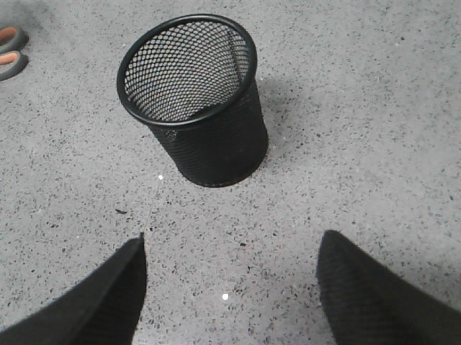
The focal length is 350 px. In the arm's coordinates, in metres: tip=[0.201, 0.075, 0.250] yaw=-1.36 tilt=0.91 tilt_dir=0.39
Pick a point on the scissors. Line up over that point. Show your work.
Scissors: pixel (13, 37)
Spot straight below the gripper: (281, 313)
Error right in the image ≈ -0.279 m
Error up in the image ≈ 0.314 m
Image right, in the arm's axes = (cos(yaw), sin(yaw)) = (cos(-1.36), sin(-1.36)) = (0.209, -0.978)
Image up, in the arm's axes = (-sin(yaw), cos(yaw)) = (0.978, 0.209)
Move = error right × image right + error up × image up = -0.279 × (0.209, -0.978) + 0.314 × (0.978, 0.209) = (0.249, 0.338) m
New position = tip + move = (0.201, 0.075) + (0.249, 0.338) = (0.450, 0.413) m
Length of the move = √(0.249² + 0.338²) = 0.420 m
Lined up already (within 0.02 m)? 0.420 ≥ 0.02, so no
